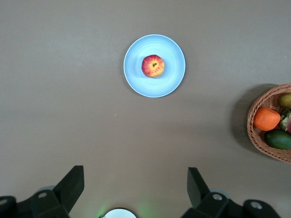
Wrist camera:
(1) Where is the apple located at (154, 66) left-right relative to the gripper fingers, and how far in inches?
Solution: 1.2 to the right
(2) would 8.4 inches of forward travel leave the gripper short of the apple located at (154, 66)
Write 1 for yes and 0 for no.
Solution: 1
